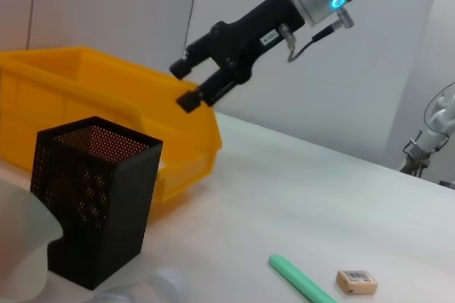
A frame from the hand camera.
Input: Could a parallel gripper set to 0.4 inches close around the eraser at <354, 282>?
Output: no
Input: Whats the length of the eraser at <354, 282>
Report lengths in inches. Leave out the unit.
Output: 1.5
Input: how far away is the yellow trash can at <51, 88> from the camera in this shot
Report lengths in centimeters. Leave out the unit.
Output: 51.8
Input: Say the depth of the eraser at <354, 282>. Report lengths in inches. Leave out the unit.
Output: 19.0
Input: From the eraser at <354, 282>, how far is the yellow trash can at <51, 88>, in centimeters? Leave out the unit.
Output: 34.7
